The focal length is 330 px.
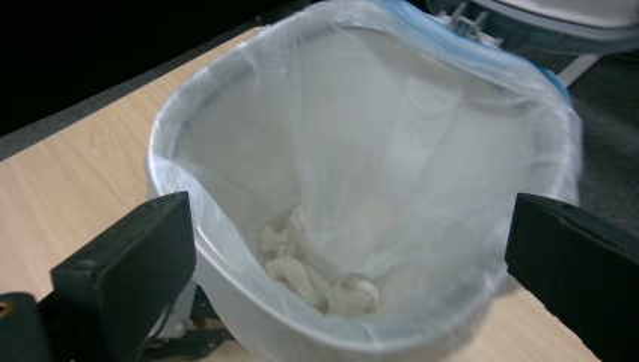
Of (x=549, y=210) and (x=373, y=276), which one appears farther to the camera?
(x=373, y=276)

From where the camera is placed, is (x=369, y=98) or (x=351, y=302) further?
(x=351, y=302)

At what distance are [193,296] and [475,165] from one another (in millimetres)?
306

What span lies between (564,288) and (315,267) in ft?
0.993

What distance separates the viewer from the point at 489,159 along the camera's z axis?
217mm

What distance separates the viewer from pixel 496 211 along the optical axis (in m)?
0.157

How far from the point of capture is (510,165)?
0.616ft

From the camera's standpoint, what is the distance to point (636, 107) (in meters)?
1.421

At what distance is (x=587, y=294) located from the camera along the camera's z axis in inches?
2.71

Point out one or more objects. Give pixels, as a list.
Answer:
- clear plastic bag (421, 136)

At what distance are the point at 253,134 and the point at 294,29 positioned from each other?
3.14 inches

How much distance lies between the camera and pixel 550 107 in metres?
0.177

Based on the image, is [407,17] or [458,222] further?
[407,17]

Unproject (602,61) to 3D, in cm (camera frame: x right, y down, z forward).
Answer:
(137.9, -58.2, 158.5)

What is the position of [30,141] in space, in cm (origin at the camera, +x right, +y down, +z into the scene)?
(-102.3, -14.1, 115.4)

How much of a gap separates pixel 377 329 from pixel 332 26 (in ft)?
0.653

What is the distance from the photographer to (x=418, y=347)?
11.7 cm

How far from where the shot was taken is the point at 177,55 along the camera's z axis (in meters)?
1.303
